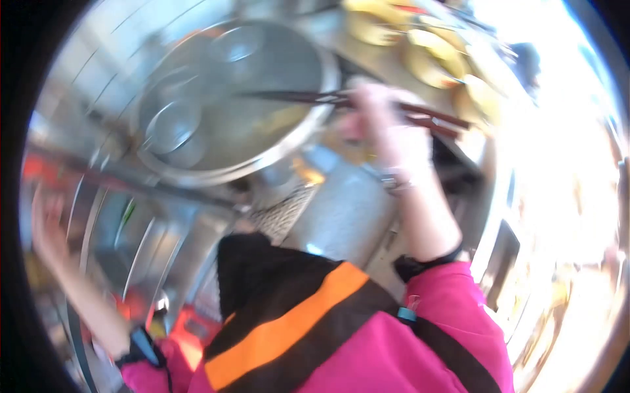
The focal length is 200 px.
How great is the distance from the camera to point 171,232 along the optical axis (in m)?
0.508

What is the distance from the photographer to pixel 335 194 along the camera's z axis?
1.337 m

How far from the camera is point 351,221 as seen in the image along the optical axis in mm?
1283

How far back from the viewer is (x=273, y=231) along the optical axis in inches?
44.99

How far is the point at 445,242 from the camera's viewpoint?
245mm

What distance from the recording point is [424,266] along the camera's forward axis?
0.283 metres

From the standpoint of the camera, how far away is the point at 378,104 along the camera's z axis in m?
0.162

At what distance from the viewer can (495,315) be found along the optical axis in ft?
1.535

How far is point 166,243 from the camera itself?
49.8 cm
